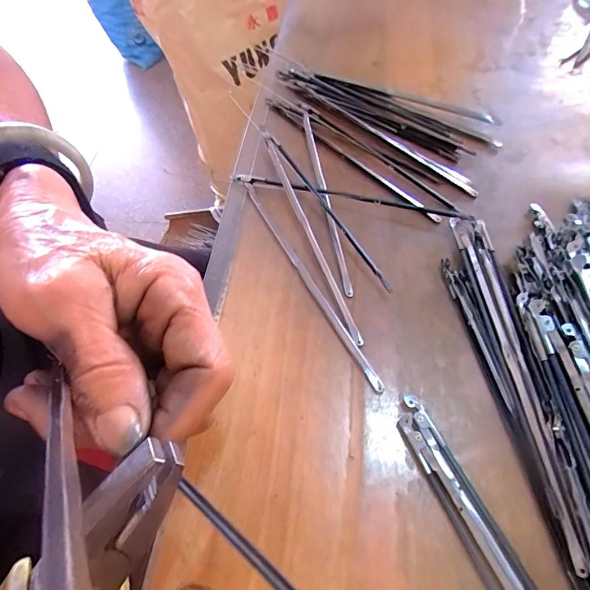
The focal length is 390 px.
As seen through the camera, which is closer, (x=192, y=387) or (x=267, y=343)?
(x=192, y=387)

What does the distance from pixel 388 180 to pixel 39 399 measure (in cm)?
25.0

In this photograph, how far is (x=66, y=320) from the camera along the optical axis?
130 millimetres

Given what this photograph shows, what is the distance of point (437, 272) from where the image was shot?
245mm

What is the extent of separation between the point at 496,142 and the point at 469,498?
253 millimetres

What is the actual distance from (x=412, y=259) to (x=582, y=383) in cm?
11.4

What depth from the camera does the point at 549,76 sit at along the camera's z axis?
35.2 cm

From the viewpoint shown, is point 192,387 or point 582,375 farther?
point 582,375

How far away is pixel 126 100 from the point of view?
68.37 inches

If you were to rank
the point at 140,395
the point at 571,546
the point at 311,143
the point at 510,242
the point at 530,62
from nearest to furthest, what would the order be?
the point at 140,395 → the point at 571,546 → the point at 510,242 → the point at 311,143 → the point at 530,62

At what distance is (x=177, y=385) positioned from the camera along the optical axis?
13.6cm

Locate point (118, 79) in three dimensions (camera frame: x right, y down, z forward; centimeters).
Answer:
(-76.5, -93.6, 167.9)

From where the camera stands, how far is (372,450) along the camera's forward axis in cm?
19.2

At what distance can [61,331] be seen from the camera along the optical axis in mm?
129

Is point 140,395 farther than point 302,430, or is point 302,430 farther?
point 302,430

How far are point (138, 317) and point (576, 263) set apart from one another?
0.206 metres

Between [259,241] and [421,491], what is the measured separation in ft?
0.587

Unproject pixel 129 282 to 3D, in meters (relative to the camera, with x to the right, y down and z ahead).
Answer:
(-0.062, -0.005, 0.145)

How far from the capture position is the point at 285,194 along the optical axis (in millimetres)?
283

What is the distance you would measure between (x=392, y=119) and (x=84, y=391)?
0.305 m

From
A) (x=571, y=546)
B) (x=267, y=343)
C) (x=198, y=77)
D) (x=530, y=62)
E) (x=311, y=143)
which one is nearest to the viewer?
(x=571, y=546)

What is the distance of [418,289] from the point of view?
23.9 cm

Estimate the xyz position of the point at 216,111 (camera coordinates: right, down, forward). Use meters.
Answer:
(-0.155, -0.361, 0.761)
